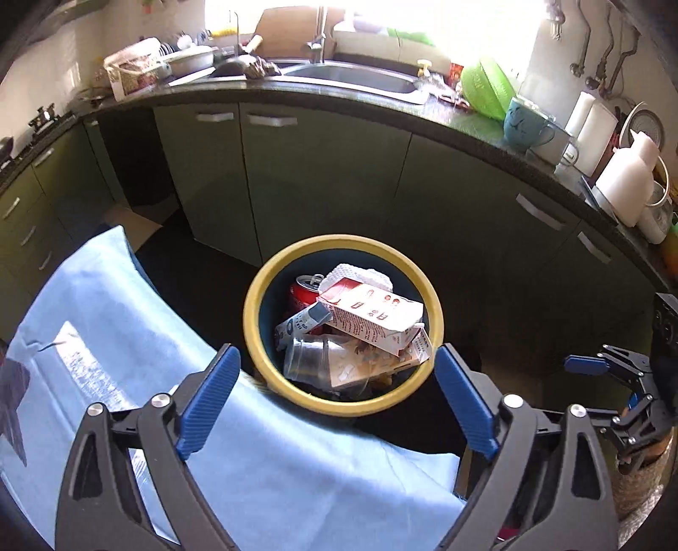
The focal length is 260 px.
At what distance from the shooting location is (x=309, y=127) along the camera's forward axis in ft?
1.582

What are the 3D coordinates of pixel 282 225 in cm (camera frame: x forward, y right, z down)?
(76.1, -16.1, -15.7)

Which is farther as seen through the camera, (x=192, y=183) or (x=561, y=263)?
(x=192, y=183)

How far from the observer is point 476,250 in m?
0.546

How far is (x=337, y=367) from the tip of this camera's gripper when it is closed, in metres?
0.161

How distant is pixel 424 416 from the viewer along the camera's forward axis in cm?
78.8

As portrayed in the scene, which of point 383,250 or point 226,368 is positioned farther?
point 383,250

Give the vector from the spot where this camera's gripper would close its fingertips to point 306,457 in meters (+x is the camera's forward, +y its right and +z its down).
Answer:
(0.030, -0.023, 0.100)

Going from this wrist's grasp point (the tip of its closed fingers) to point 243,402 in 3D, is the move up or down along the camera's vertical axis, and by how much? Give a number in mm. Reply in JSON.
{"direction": "down", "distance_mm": 65}

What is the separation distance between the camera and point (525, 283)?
0.546 meters

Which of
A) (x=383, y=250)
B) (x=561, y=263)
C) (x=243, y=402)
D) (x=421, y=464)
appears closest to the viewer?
(x=243, y=402)

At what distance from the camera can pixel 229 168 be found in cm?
65.8

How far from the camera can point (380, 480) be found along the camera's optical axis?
6.07 inches

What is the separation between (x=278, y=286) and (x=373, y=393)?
0.576ft

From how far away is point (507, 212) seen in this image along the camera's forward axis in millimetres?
441

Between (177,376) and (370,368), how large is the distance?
0.634ft

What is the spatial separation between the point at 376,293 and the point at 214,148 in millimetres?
635

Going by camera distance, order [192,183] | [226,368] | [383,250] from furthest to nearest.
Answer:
[192,183] → [383,250] → [226,368]

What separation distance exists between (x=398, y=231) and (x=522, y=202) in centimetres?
30.3

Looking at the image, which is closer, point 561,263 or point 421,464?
point 421,464

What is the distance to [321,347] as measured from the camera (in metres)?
0.273

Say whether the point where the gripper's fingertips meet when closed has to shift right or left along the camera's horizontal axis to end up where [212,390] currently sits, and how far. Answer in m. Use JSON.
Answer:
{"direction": "left", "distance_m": 0.044}

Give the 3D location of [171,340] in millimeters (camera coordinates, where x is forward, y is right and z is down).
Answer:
(201, -153, 58)

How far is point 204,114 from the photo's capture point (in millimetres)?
518

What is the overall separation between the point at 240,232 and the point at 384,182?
1.908ft

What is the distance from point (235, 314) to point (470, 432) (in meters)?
0.977

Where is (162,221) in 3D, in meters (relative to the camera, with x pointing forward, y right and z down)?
(1.105, -0.897, -0.292)
